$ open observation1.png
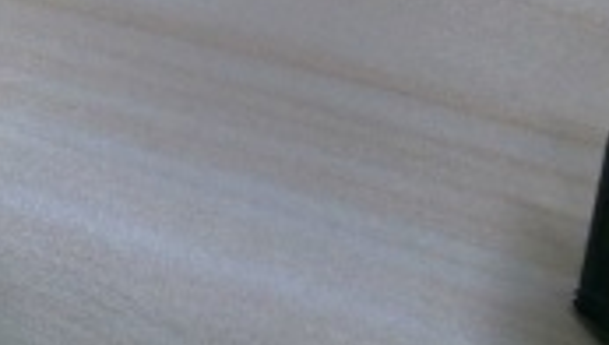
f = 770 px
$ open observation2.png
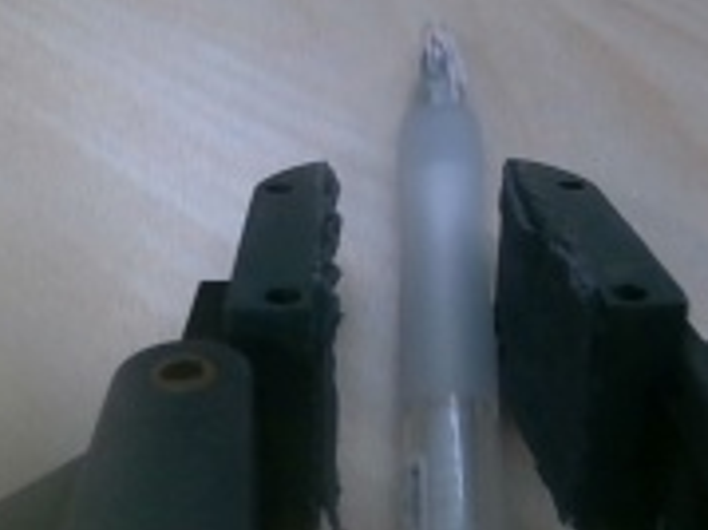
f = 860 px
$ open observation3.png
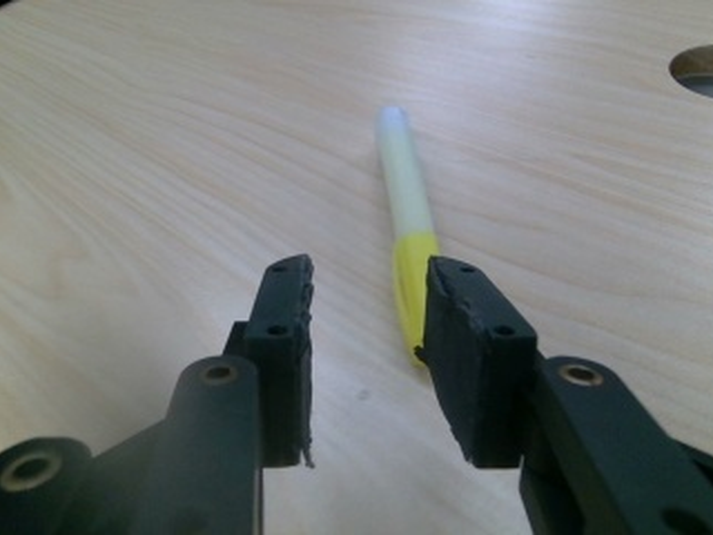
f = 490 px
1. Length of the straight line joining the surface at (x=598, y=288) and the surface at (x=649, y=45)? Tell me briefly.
Roughly 6.7 inches.
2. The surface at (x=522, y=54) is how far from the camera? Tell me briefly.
Maybe 10.8 inches.
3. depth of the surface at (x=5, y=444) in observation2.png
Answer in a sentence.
I'd say 4.4 inches.
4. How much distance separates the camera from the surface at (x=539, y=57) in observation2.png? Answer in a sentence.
It's roughly 5.0 inches from the lens.
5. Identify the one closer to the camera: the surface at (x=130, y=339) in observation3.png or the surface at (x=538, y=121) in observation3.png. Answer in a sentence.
The surface at (x=130, y=339) in observation3.png is nearer.
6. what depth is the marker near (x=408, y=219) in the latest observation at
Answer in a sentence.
The camera is 7.4 inches from the marker near (x=408, y=219) in the latest observation.
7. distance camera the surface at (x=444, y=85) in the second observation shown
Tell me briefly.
Close to 4.9 inches.
